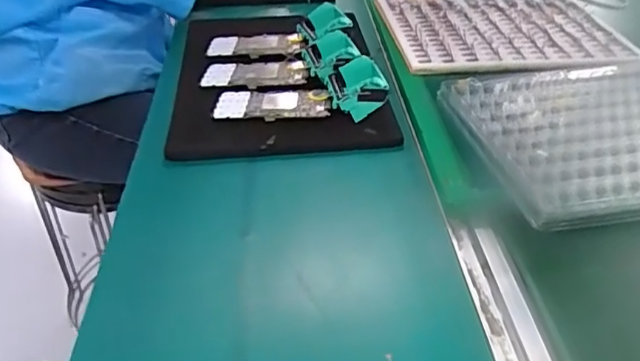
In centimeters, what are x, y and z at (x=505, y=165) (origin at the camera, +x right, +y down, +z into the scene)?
(17.9, -1.5, 53.3)

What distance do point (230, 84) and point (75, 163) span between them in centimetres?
39.1

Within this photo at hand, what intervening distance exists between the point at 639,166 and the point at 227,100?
0.448 metres

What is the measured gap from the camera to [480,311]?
0.426 m

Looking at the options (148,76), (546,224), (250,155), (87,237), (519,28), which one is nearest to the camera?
(546,224)

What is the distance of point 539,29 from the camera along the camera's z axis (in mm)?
818

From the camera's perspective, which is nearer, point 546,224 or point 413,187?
point 546,224

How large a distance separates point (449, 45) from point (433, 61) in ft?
0.158

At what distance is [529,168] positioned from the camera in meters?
0.526

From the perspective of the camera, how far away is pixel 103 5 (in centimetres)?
88.7

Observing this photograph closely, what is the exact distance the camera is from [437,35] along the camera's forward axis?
30.82 inches

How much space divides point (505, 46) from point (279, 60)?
31.5 centimetres

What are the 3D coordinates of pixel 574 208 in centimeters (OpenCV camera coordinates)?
(22.1, 2.5, 48.1)

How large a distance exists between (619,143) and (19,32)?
2.772 ft

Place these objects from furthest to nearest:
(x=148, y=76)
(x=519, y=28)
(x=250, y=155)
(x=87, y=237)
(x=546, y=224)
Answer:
(x=87, y=237)
(x=148, y=76)
(x=519, y=28)
(x=250, y=155)
(x=546, y=224)

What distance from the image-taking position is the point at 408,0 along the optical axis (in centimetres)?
90.9

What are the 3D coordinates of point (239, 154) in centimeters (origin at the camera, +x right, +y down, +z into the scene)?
(-8.6, -2.8, 59.5)

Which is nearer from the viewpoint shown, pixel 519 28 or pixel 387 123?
pixel 387 123

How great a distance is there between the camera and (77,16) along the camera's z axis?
897mm

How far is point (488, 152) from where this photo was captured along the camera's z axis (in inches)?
21.66

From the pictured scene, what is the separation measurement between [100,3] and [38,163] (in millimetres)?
287

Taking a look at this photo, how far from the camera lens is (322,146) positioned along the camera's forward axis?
23.82 inches

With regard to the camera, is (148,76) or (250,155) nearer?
(250,155)
